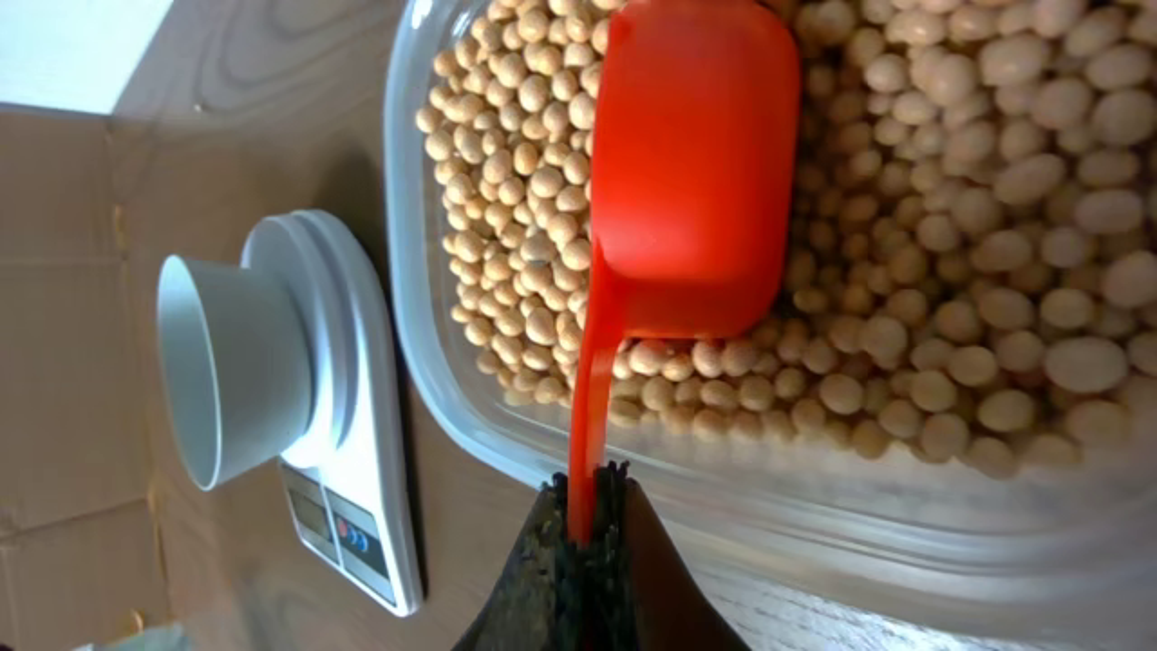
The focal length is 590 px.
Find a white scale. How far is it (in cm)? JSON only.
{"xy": [344, 463], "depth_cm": 31.8}
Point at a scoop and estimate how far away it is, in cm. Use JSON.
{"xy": [696, 111], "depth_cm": 9.0}
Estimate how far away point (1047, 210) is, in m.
0.080
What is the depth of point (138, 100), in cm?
72.1
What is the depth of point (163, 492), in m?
0.887
